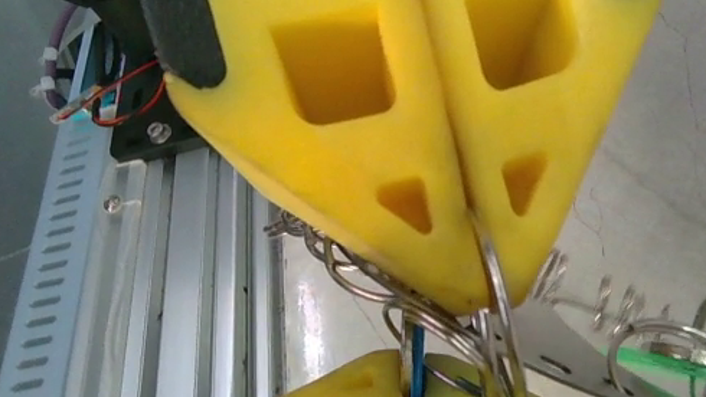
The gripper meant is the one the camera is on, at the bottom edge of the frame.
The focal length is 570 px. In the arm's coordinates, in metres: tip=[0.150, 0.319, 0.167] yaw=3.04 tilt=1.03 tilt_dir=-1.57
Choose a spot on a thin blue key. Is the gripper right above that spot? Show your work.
Thin blue key: pixel (414, 381)
Spot straight below the gripper: (413, 387)
Error right in the image: about 0.003 m
Error up in the image: about -0.003 m
Image right, in the arm's axes = (cos(yaw), sin(yaw)) = (cos(3.04), sin(3.04)) = (-0.995, 0.101)
Image up, in the arm's axes = (-sin(yaw), cos(yaw)) = (-0.101, -0.995)
Move = error right * image right + error up * image up = 0.003 * (-0.995, 0.101) + (-0.003) * (-0.101, -0.995) = (-0.003, 0.003) m
Target = tip + move = (0.150, 0.319) + (-0.003, 0.003) = (0.147, 0.322) m
Distance to move = sqrt((-0.003)^2 + 0.003^2) = 0.004 m
Lined up (within 0.02 m)? 0.004 < 0.02, so yes
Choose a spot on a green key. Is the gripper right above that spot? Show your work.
Green key: pixel (649, 361)
Spot straight below the gripper: (413, 387)
Error right in the image: about 0.072 m
Error up in the image: about 0.037 m
Image right, in the arm's axes = (cos(yaw), sin(yaw)) = (cos(3.04), sin(3.04)) = (-0.995, 0.101)
Image up, in the arm's axes = (-sin(yaw), cos(yaw)) = (-0.101, -0.995)
Move = error right * image right + error up * image up = 0.072 * (-0.995, 0.101) + 0.037 * (-0.101, -0.995) = (-0.075, -0.030) m
Target = tip + move = (0.150, 0.319) + (-0.075, -0.030) = (0.075, 0.289) m
Distance to move = sqrt((-0.075)^2 + (-0.030)^2) = 0.081 m
Lined up (within 0.02 m)? 0.081 >= 0.02, so no
